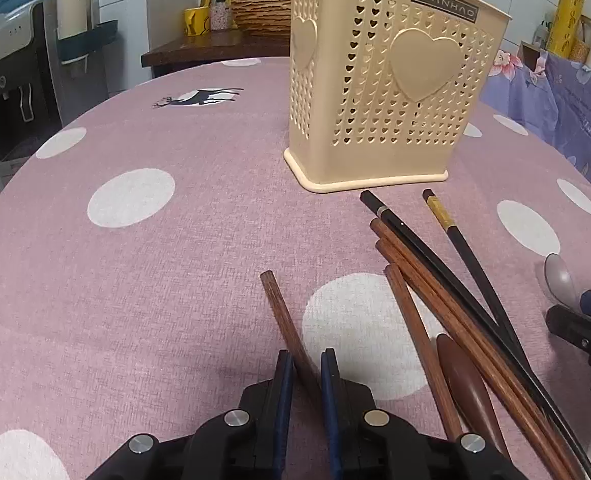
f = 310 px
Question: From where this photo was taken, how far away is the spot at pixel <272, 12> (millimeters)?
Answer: 629 millimeters.

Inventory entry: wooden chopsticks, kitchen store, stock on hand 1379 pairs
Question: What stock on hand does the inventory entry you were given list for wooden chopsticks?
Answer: The entry lists 1379 pairs of wooden chopsticks on hand.

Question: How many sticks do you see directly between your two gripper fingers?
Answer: One stick

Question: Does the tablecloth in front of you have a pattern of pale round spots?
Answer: Yes, it does

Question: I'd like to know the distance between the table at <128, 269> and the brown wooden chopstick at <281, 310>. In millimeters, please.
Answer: 90 millimeters.

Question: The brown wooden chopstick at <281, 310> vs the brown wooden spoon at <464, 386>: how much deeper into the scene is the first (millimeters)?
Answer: 35 millimeters.

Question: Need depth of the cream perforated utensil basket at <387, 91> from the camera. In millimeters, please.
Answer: 170 millimeters.

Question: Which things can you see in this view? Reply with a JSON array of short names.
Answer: ["perforated cream basket", "brown chopsticks", "black chopsticks", "brown wooden spoon", "polka-dot tablecloth", "yellow mug", "gripper fingers"]

